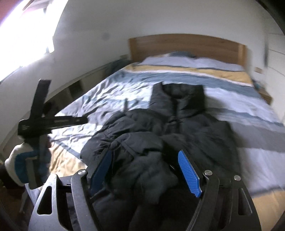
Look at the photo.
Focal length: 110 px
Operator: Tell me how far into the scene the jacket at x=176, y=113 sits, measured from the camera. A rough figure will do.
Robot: 43 cm
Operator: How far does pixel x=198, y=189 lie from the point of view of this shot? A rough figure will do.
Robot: 6 cm
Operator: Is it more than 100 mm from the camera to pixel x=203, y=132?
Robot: yes
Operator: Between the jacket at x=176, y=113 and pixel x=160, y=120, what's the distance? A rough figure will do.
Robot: 8 cm
